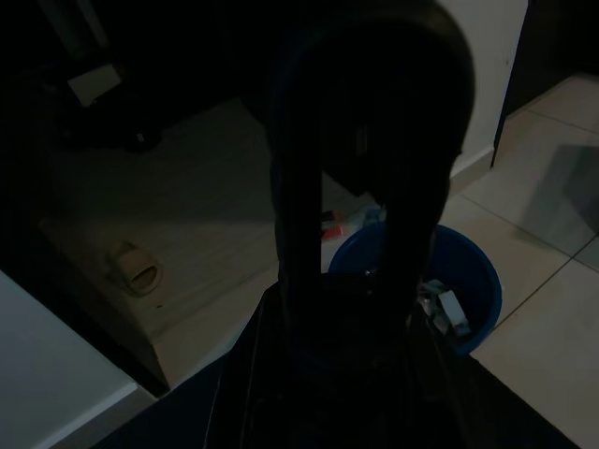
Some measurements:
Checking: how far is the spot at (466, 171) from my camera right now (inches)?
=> 43.3 inches.
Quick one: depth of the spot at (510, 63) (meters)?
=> 0.954 meters.
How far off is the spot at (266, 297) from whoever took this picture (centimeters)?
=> 7.8 centimeters.
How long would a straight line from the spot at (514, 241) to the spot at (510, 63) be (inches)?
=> 18.0 inches.
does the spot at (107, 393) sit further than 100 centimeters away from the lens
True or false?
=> False.
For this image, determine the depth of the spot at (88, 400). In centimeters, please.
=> 72.3 centimeters.
